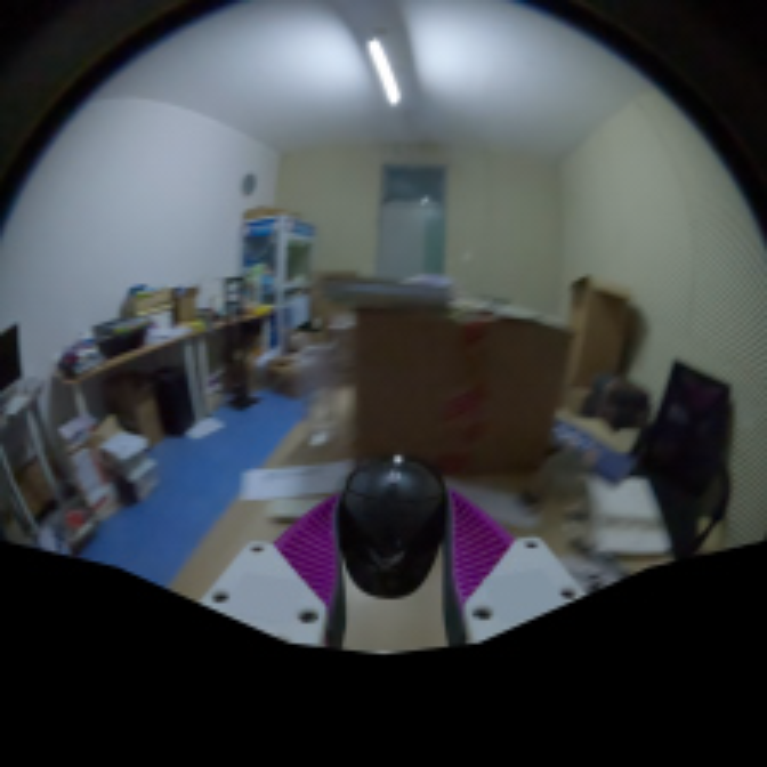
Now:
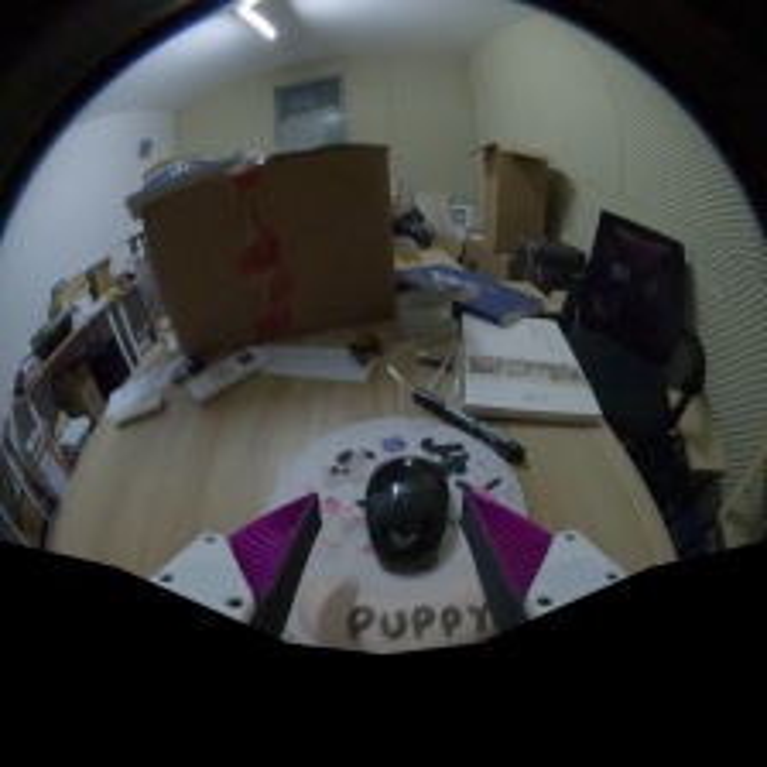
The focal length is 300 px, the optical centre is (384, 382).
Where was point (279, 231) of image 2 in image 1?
[487, 388]
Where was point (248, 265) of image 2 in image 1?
[452, 410]
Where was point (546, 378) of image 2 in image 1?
[644, 527]
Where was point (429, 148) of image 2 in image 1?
[519, 265]
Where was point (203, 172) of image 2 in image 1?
[422, 298]
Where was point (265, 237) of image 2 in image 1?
[475, 391]
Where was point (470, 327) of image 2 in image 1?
[597, 486]
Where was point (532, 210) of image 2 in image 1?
[611, 347]
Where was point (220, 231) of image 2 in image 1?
[438, 372]
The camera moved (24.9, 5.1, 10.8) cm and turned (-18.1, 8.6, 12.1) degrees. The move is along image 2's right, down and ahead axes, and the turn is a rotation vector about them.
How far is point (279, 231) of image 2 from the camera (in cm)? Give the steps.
In image 1: (487, 388)
Lens distortion: too large to triangulate
Depth: about 39.5 cm
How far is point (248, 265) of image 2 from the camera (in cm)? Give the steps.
In image 1: (452, 410)
Lens distortion: too large to triangulate
Depth: about 41.4 cm
